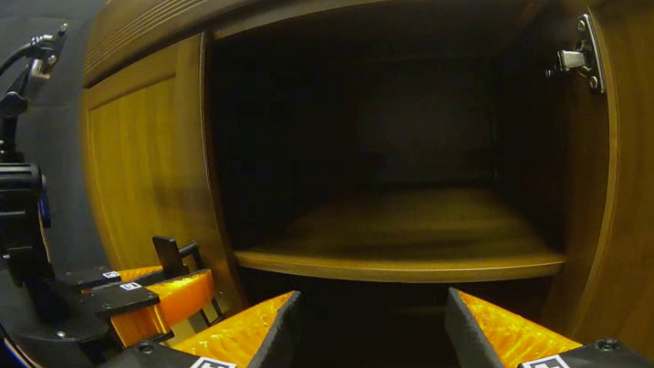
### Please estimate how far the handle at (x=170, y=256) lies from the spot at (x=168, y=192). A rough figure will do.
7 centimeters.

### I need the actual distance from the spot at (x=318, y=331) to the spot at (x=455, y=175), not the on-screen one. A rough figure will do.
42 centimeters.

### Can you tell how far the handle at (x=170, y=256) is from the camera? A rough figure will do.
23 centimeters.

